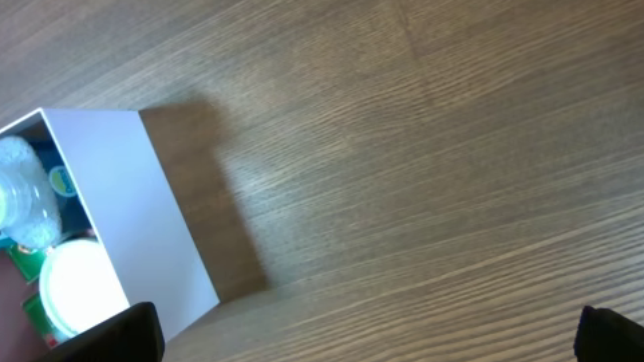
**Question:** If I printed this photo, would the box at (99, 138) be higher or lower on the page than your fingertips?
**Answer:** Higher.

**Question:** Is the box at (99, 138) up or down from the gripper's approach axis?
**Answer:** Down.

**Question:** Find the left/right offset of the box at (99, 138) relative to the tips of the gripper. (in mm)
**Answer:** Left by 222 mm.

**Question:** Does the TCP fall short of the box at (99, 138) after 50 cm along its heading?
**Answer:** Nope.

